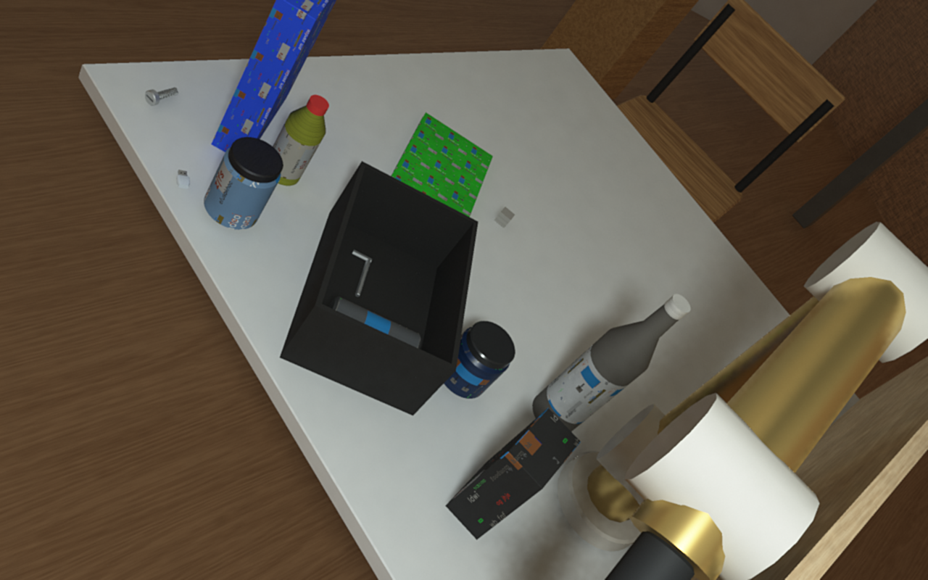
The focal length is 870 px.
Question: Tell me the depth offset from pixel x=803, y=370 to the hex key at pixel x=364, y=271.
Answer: 1.6 feet

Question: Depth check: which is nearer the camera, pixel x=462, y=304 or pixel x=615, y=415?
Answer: pixel x=462, y=304

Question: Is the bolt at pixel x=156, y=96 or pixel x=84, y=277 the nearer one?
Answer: the bolt at pixel x=156, y=96

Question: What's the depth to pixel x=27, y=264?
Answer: 5.8 feet

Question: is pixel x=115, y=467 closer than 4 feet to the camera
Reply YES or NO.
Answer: NO

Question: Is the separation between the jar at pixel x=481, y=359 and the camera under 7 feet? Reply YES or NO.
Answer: YES

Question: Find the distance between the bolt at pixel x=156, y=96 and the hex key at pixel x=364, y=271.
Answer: 1.3 feet

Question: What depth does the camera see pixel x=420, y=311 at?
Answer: 4.3 feet

